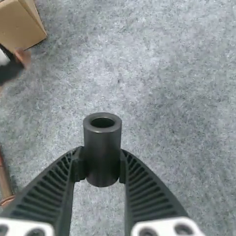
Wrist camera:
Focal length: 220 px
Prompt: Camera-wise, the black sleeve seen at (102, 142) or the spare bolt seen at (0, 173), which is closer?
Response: The black sleeve.

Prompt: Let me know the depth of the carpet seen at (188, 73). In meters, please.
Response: 0.243 m.

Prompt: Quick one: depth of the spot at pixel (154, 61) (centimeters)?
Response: 25.3 cm.

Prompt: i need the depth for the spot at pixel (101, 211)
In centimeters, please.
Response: 21.9 cm.

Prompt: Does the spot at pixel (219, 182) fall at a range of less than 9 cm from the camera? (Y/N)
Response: N.

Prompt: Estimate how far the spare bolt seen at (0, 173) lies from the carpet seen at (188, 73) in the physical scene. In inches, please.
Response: 9.0 in.

